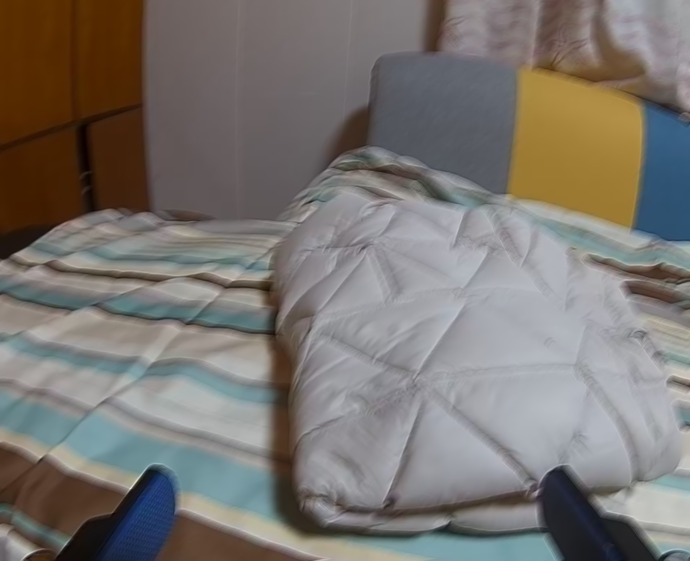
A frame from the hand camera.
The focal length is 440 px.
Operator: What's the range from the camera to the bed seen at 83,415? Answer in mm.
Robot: Looks like 331 millimetres.
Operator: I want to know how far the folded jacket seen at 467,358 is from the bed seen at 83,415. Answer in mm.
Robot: Roughly 320 millimetres in a straight line.
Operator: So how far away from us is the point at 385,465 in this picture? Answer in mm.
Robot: It's about 219 millimetres away.
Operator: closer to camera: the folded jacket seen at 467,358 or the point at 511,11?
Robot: That would be the folded jacket seen at 467,358.
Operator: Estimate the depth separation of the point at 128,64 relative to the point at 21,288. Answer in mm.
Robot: By about 900 millimetres.
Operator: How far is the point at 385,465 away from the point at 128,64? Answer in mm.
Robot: About 1767 millimetres, straight-line.
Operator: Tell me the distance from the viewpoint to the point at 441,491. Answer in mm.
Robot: The camera is 208 millimetres from the point at 441,491.
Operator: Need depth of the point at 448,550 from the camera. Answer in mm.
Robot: Roughly 239 millimetres from the viewpoint.
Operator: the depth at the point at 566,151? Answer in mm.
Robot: Looks like 1071 millimetres.
